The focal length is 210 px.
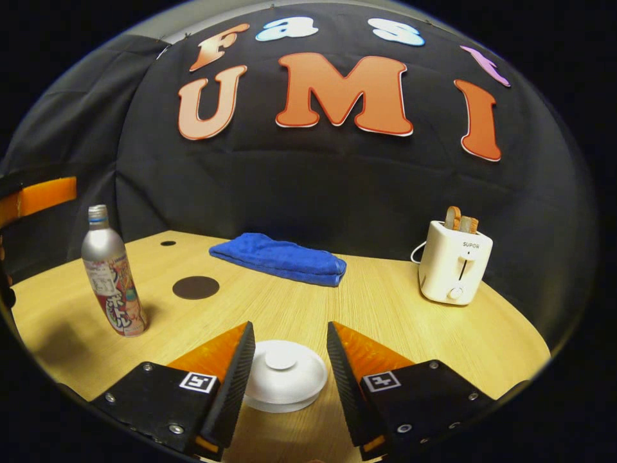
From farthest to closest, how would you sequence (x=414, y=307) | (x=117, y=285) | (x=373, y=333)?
(x=414, y=307) > (x=373, y=333) > (x=117, y=285)

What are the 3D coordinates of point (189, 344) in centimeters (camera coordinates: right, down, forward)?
(-16.5, 18.4, 21.4)

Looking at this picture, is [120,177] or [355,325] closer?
[355,325]

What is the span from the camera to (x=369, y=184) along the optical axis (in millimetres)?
572

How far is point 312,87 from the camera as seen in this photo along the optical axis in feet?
1.581

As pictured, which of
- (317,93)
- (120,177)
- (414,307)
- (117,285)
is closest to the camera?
(117,285)

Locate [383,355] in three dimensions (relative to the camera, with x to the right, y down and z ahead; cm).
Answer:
(4.7, 8.3, 9.6)

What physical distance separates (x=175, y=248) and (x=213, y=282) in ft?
0.977

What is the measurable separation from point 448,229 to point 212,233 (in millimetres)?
772

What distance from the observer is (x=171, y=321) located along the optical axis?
253 mm

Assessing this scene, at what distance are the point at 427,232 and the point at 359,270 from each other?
0.269 meters

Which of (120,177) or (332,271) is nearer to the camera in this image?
(332,271)

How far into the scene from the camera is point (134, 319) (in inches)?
7.19

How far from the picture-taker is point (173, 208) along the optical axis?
73.3 cm

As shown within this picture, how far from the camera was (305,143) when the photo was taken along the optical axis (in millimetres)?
562

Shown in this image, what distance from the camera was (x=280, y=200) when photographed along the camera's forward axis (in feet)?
2.114

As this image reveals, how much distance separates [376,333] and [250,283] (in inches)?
11.65

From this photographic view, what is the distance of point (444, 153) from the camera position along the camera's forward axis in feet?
1.536

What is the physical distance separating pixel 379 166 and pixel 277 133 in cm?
32.4

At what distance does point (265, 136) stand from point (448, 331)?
28.94 inches

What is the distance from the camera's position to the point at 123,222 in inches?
26.69

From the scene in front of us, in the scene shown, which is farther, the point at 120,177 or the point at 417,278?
the point at 120,177

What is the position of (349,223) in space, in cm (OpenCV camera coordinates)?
(12.7, -2.8, 63.1)
